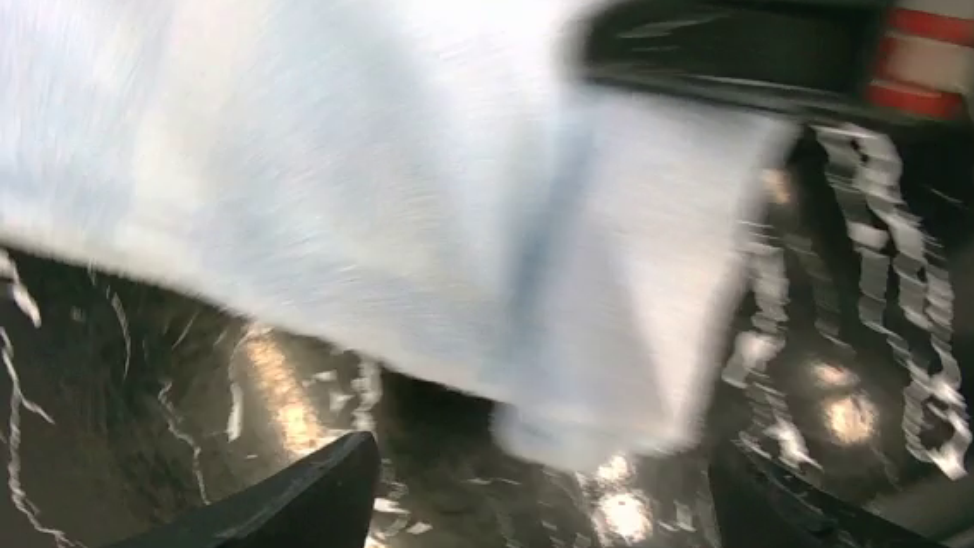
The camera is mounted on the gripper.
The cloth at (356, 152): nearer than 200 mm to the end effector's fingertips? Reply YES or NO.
YES

